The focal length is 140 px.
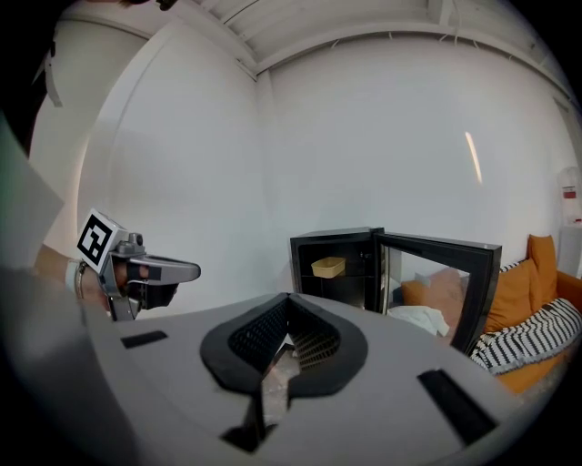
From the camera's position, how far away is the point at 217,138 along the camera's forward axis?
0.684 meters

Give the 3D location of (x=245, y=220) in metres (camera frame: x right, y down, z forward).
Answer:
(-0.292, -0.055, 0.844)

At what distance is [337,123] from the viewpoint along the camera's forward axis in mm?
798

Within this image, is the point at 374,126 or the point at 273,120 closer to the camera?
the point at 374,126

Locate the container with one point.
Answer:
(327, 267)

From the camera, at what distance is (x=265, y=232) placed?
0.996 m

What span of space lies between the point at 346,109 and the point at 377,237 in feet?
3.122

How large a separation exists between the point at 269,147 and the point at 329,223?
2.494 feet

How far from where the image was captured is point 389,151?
684mm

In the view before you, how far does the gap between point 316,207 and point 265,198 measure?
0.396 m

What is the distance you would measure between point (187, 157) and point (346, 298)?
1.242 meters

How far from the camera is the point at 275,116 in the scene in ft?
3.235

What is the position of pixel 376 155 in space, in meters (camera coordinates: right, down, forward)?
(0.535, -0.467, 0.723)

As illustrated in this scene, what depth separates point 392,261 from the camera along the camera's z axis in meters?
0.388

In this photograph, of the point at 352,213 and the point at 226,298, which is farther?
the point at 352,213

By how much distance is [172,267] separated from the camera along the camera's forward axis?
0.159 metres

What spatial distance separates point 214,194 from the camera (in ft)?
2.195

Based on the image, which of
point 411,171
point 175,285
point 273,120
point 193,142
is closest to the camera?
point 175,285
